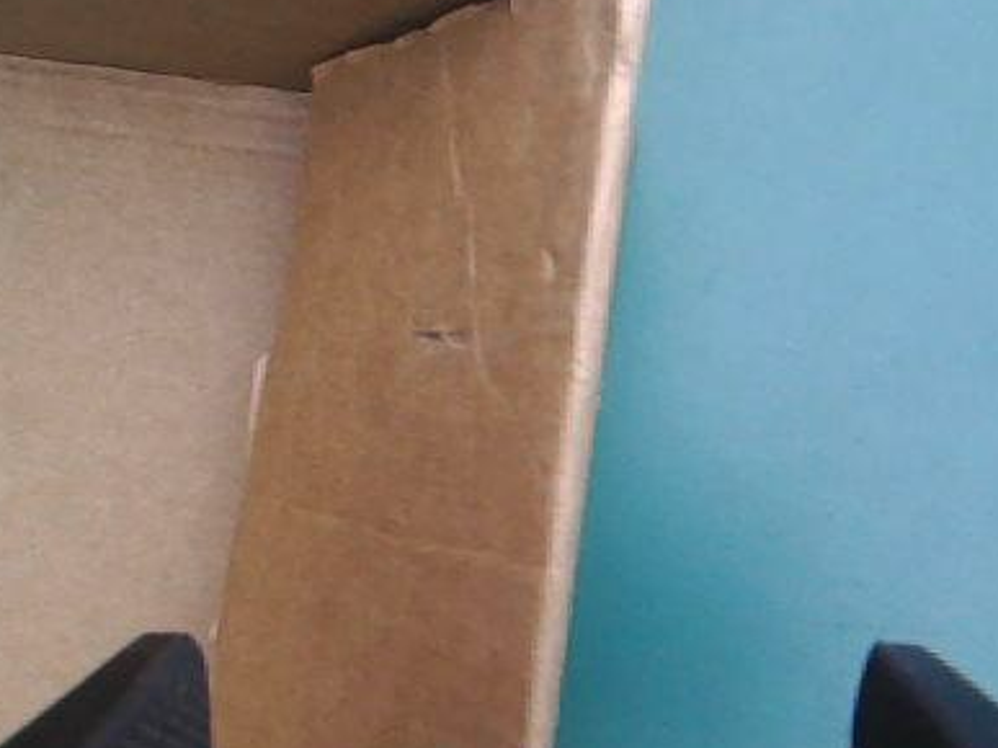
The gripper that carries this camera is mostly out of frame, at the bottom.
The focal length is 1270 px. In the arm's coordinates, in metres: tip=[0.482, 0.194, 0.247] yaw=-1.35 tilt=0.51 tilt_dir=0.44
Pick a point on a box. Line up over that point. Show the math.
Box: pixel (109, 189)
Spot straight below the gripper: (569, 681)
Gap right in the image ~ -0.114 m
Gap up in the image ~ 0.098 m
Image right, in the arm's axes = (cos(yaw), sin(yaw)) = (cos(-1.35), sin(-1.35)) = (0.219, -0.976)
Image up, in the arm's axes = (-sin(yaw), cos(yaw)) = (0.976, 0.219)
Move = gap right * image right + gap up * image up = -0.114 * (0.219, -0.976) + 0.098 * (0.976, 0.219) = (0.071, 0.133) m
Target = tip + move = (0.482, 0.194) + (0.071, 0.133) = (0.553, 0.327) m
Length of the move = sqrt(0.071**2 + 0.133**2) = 0.151 m
Lined up already (within 0.02 m)? 0.151 >= 0.02, so no
